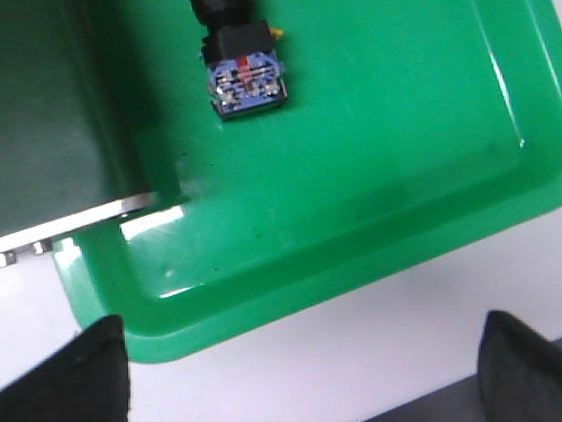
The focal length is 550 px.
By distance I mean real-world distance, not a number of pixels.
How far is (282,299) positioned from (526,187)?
137 mm

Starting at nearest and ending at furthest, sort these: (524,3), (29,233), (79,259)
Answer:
1. (29,233)
2. (79,259)
3. (524,3)

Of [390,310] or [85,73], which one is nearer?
[85,73]

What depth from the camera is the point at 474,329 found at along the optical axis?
302 mm

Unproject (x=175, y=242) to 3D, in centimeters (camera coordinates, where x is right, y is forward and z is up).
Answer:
(-5.3, 28.1, -1.6)

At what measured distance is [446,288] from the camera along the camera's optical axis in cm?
30.1

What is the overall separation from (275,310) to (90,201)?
9.7 cm

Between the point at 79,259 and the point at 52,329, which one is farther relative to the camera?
the point at 52,329

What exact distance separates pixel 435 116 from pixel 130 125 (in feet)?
0.520

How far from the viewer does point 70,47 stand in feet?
0.698

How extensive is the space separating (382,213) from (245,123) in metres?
0.086

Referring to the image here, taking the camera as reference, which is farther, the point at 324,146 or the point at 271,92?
the point at 324,146

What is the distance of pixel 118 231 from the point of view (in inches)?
10.87

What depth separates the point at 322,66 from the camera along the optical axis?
0.291 m

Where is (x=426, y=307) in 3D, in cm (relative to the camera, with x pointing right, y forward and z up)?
(7.9, 29.9, -5.3)

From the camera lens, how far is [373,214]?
0.291 meters

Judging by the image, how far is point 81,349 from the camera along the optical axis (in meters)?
0.097

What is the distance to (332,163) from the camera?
0.949 feet

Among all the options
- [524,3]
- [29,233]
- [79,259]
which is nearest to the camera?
[29,233]

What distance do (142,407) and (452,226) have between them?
7.05 inches

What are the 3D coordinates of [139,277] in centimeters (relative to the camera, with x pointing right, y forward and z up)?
(-7.0, 27.8, -3.3)

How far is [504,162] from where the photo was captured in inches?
11.78

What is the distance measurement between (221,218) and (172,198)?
0.087 ft
